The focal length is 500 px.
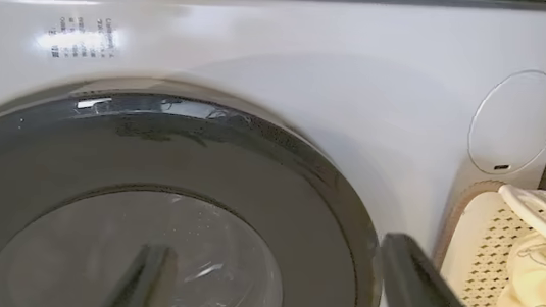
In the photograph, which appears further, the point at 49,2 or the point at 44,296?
the point at 44,296

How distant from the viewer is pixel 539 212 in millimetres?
405

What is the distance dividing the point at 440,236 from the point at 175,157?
1.036 feet

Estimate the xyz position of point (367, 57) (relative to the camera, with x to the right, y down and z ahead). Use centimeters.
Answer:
(8.2, -8.3, 44.1)

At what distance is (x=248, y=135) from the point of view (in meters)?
0.392

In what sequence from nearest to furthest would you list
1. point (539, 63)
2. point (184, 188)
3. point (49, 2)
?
point (49, 2) < point (184, 188) < point (539, 63)

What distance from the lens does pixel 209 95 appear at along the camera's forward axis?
416 mm

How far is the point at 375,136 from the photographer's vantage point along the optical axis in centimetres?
47.5

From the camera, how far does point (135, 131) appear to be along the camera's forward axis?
378 millimetres

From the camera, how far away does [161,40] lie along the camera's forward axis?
39.2 centimetres

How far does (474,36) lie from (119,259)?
1.279 ft

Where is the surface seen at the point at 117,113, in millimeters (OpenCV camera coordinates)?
(-113, -28, 366)

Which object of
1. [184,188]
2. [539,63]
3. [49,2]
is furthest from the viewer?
[539,63]

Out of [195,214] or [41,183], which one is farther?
[195,214]

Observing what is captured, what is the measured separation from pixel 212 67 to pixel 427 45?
192mm

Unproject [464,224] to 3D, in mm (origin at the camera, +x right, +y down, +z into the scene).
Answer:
(203, 76, 524)

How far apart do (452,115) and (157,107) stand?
0.284 m

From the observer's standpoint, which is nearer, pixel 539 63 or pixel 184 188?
pixel 184 188

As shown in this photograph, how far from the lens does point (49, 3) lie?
0.363m

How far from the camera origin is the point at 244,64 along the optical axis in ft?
1.366

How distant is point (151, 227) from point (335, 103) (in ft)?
0.665

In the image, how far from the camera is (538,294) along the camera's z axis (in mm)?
441

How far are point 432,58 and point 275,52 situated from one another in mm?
148
